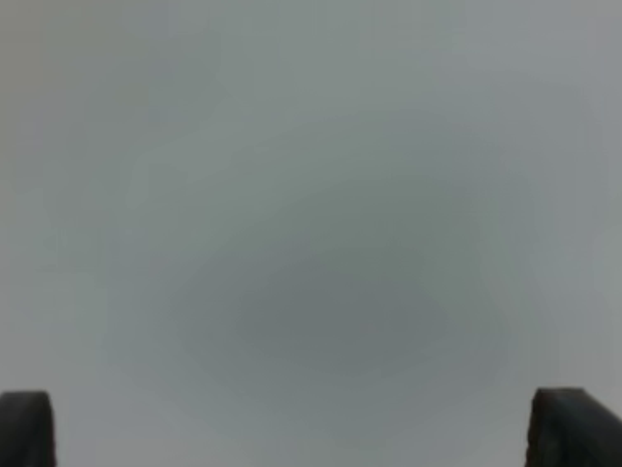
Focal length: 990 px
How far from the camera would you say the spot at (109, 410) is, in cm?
41.7cm

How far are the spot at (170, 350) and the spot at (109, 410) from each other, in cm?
3.7cm

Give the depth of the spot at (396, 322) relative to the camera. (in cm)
43.2cm

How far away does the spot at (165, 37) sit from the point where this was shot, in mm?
562mm

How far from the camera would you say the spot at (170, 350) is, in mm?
433mm

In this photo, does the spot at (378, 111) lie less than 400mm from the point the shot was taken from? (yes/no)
no

